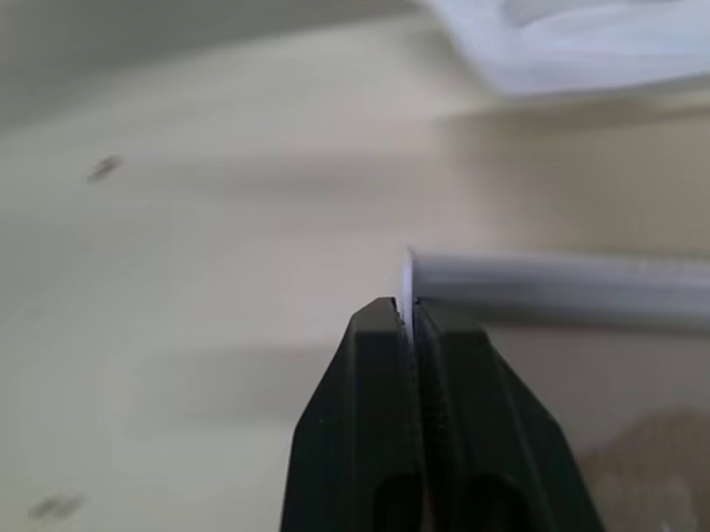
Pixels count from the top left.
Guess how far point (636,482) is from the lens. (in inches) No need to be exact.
approximately 4 inches
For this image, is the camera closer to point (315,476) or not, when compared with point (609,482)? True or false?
true
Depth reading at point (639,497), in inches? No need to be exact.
approximately 3 inches
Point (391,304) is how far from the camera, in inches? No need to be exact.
approximately 4 inches
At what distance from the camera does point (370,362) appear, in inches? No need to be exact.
approximately 3 inches
